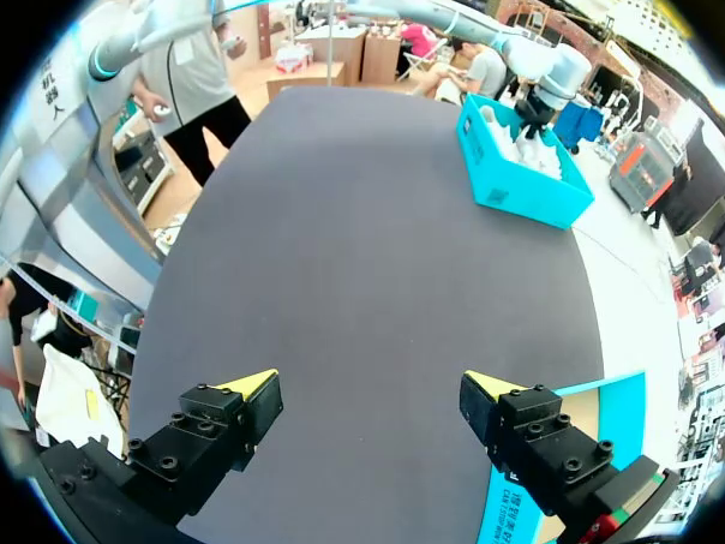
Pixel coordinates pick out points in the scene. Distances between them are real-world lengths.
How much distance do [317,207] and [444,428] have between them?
0.450m

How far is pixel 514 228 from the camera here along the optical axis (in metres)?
0.497

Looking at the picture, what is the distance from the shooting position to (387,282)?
0.414 m

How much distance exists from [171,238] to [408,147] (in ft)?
3.257

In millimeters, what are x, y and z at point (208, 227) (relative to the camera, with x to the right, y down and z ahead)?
(-321, -95, 451)

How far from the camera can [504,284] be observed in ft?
1.402

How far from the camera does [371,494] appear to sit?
0.839 feet

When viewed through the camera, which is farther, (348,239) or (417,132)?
(417,132)

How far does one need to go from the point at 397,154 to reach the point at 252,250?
41.4 cm

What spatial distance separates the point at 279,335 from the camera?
1.190ft

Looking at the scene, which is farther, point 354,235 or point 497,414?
point 354,235

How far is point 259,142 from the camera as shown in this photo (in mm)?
594

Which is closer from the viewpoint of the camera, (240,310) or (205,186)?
(240,310)

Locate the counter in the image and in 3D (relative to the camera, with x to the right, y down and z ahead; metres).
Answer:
(367, 229), at (0.010, -0.078, 0.464)

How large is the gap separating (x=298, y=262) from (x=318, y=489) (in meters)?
0.366

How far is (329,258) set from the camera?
0.431 metres

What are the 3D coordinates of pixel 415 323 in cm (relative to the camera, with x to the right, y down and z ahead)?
(8.3, 8.0, 38.4)

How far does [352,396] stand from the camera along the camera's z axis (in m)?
0.327
